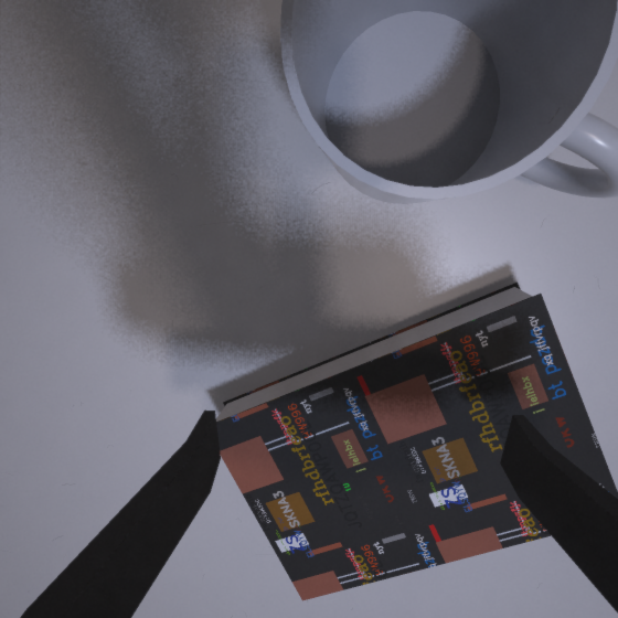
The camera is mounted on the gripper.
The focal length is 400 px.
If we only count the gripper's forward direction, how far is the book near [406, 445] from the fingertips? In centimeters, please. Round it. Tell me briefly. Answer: 3 cm or so.
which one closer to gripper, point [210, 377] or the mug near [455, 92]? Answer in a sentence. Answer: Closest is point [210, 377].
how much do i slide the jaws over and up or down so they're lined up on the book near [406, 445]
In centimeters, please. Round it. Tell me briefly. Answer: Just 3 cm to the right and 3 cm down.
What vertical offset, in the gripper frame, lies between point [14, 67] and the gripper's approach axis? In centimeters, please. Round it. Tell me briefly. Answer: Should be 13 cm up.
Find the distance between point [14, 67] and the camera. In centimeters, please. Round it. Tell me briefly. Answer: Looks like 20 cm.
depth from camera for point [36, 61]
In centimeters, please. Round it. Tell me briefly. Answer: 20 cm from the camera.
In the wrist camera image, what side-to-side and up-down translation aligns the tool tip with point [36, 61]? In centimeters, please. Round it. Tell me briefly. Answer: Roughly 16 cm to the left and 14 cm up.
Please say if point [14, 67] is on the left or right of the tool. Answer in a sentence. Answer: That's left.
